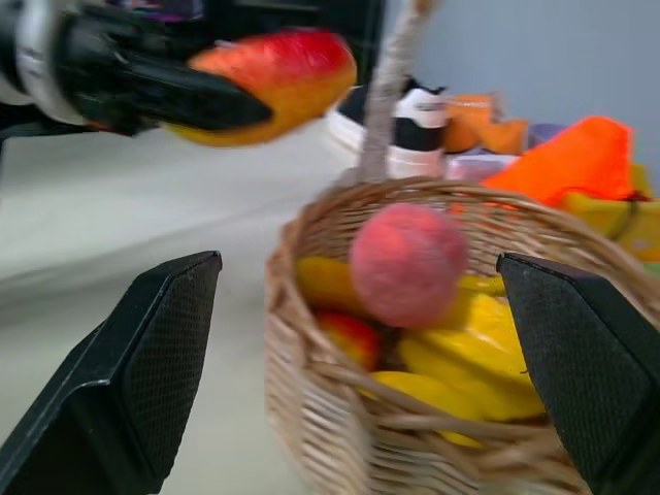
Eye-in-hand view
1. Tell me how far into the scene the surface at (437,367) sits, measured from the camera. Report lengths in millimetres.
It's about 229 mm away.
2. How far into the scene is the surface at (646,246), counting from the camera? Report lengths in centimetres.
39.4 cm, roughly.
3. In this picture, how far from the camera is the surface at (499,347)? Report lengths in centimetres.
Somewhere near 21.5 cm.
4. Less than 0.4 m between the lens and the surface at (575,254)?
Yes.
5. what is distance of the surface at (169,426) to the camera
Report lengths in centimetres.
Maybe 7.0 cm.
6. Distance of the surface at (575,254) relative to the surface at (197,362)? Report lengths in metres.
Straight line: 0.232 m.
